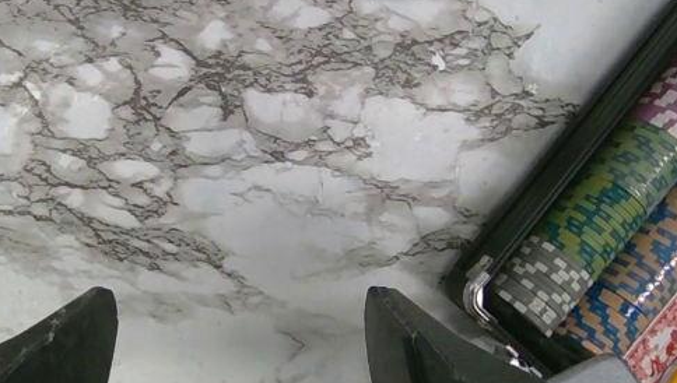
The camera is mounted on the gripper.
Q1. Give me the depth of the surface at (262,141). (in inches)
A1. 11.4 in

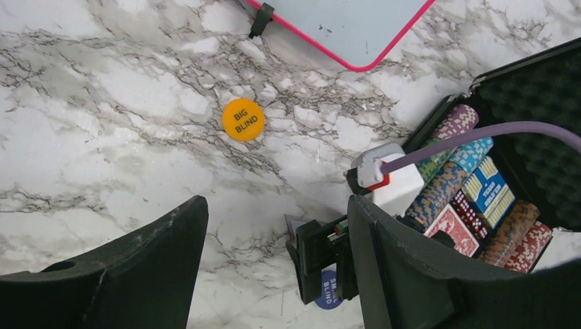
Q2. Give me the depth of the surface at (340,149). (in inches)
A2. 16.9 in

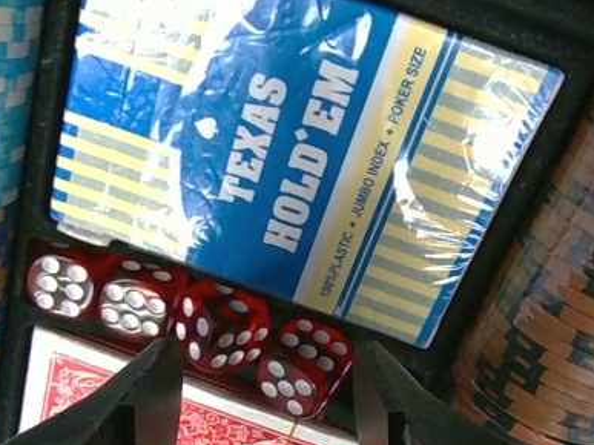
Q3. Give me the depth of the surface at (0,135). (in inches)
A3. 5.3 in

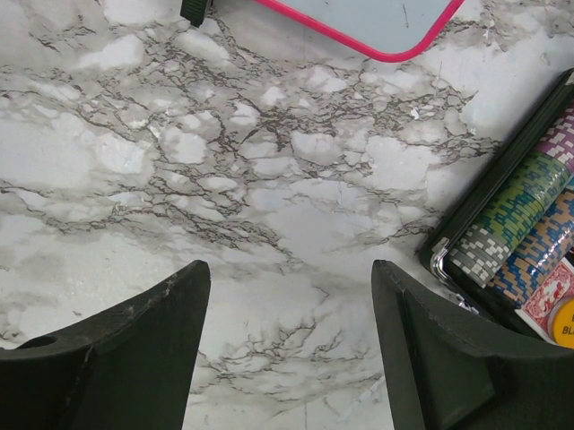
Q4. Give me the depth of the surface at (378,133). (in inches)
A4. 11.6 in

